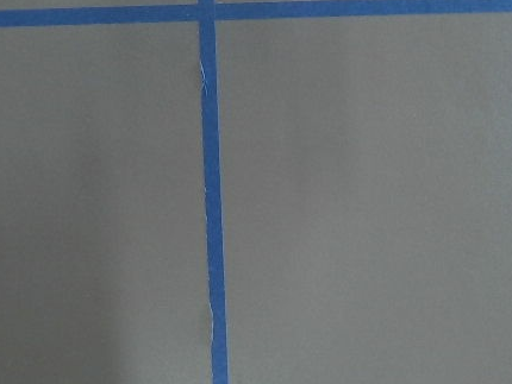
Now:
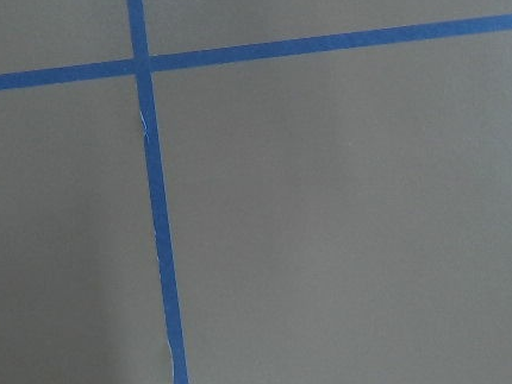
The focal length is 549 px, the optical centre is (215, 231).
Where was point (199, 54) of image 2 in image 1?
[267, 5]
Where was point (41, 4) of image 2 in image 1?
out of view
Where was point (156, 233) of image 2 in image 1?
[206, 190]
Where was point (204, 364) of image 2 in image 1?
[244, 329]
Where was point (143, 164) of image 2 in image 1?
[199, 117]
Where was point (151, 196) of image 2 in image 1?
[204, 151]
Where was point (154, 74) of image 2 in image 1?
[217, 22]
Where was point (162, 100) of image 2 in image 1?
[224, 51]
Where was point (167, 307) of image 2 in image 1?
[211, 268]
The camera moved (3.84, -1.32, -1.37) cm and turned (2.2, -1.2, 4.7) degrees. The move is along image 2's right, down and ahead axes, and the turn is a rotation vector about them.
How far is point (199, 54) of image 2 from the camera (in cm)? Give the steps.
Match in image 1: (267, 5)
Lens distortion: small
With the camera's turn undone = (267, 5) rotated by (-2.2, 1.2, -4.7) degrees = (260, 25)
Shift in x = 260 - 199 = 61 px
Pixels from centre = 260 - 215 = 45 px
Depth = (focal length * move right - pixels from centre * move ahead) / shift = (549 * 3.84 - 45 * (-1.37)) / 61 = (2108.16 - (-61.65)) / 61 = 2169.81 / 61 = 35.6 cm
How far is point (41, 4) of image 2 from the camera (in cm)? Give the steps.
Match in image 1: out of view, so can't triangulate
Estimated depth ~ 35.6 cm
